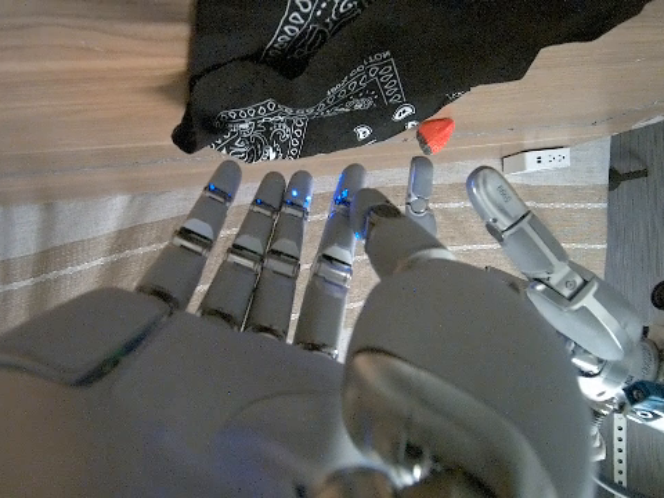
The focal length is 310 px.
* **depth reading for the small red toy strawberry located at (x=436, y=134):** 44.5 cm
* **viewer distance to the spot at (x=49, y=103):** 23.2 cm
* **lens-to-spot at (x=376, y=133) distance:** 35.6 cm
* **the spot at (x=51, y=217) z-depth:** 62.8 cm
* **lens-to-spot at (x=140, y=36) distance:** 17.9 cm
